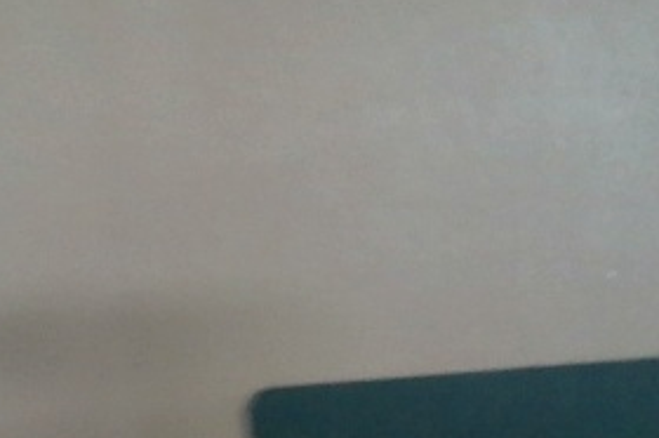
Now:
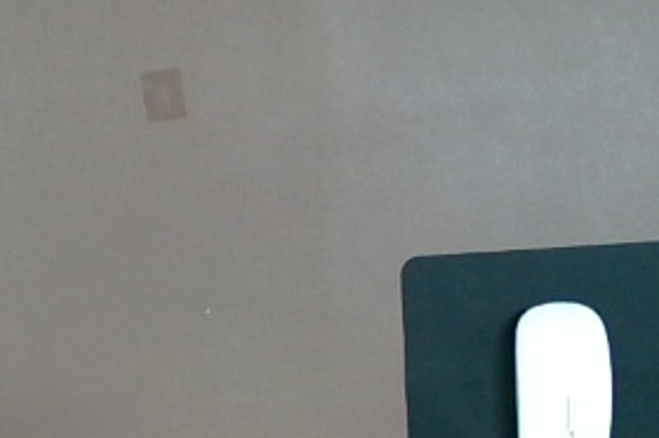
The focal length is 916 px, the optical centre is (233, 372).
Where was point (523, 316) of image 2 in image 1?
out of view
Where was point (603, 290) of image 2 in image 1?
[559, 434]
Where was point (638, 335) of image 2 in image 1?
out of view
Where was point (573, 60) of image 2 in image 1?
[504, 79]
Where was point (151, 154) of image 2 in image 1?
out of view
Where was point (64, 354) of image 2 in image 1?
out of view
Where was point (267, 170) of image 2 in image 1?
[37, 262]
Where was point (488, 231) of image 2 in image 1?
[376, 347]
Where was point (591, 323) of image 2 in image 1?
out of view
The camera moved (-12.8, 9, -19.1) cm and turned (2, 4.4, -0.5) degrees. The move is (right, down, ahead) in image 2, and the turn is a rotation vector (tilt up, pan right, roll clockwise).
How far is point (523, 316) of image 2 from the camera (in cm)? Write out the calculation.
Same point in image 1: out of view, so can't triangulate
Estimated depth ≈ 56.7 cm
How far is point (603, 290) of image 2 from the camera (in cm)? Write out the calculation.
Same point in image 1: (559, 434)
Lens distortion: small
With the camera's turn undone = (559, 434) rotated by (-2, -4.4, 0.5) degrees = (482, 467)
Parallax in y = 467 - 290 = 177 px
Pixels from centre = 467 - 372 = 95 px
Depth = (focal length × move down - pixels from centre × move ahead) / parallax = (916 × 9 - 95 × (-19.1)) / 177 = (8244 - (-1814.5)) / 177 = 10058.5 / 177 = 56.8 cm
